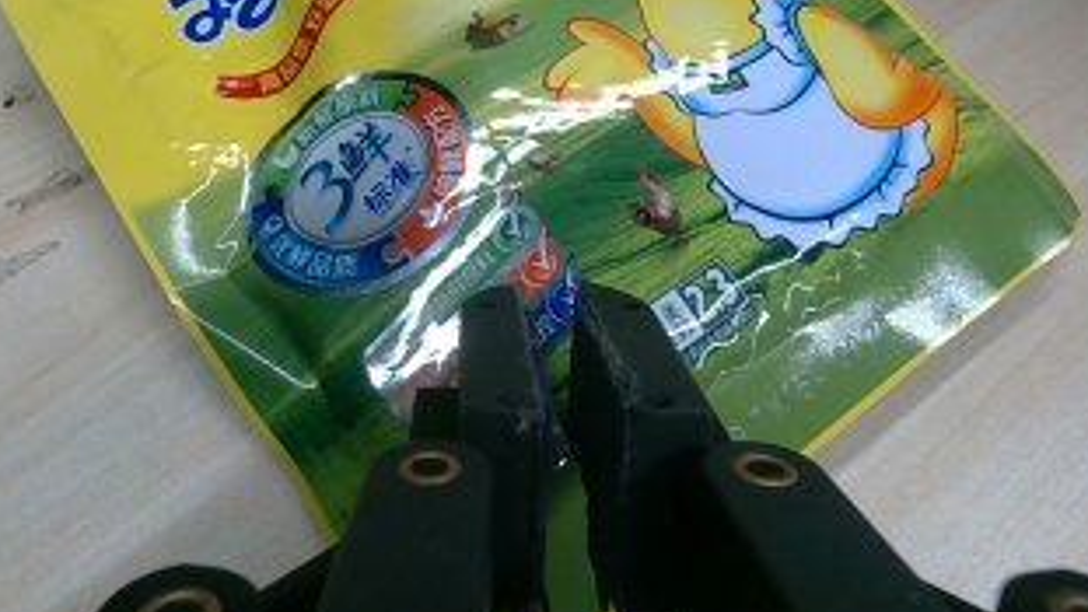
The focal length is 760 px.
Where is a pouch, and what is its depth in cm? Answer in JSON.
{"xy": [530, 110], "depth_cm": 12.7}
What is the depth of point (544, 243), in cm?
11.1
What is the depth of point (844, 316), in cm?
12.3
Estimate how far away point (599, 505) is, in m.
0.08
